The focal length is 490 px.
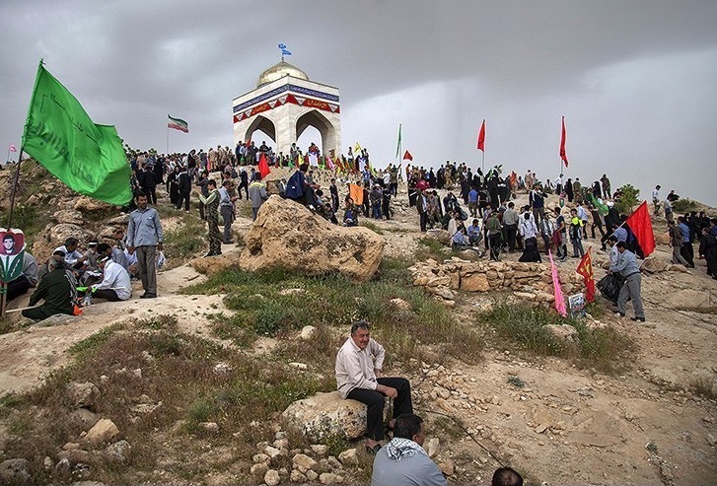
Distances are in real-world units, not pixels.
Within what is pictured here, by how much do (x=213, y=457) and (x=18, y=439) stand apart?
159 centimetres

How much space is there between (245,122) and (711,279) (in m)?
27.2

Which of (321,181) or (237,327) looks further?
(321,181)

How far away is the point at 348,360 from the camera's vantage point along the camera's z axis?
4.61 meters

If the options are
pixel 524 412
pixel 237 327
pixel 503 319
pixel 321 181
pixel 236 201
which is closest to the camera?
pixel 524 412

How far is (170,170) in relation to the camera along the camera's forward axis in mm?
19750

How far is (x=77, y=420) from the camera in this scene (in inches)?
171

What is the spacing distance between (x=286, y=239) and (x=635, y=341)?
640 centimetres

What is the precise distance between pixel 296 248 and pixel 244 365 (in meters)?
3.90

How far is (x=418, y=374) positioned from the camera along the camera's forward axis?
6.19m

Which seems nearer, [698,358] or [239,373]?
[239,373]

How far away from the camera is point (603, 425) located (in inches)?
209

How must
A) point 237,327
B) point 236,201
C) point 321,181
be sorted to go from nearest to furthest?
point 237,327
point 236,201
point 321,181

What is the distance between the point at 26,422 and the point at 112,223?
9.32 m

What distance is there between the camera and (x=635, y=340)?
325 inches

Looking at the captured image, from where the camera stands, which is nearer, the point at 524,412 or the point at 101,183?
the point at 524,412

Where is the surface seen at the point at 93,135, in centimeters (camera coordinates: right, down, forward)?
(-413, -167, 759)

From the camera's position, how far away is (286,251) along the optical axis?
9289mm

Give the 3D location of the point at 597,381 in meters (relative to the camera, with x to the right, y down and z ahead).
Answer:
(3.26, 1.88, 6.65)

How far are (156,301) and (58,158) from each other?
2479 mm

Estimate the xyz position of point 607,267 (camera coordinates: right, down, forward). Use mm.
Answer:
(6282, 623, 12328)

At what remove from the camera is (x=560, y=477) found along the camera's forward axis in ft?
14.5

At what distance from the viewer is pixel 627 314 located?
9.51 metres
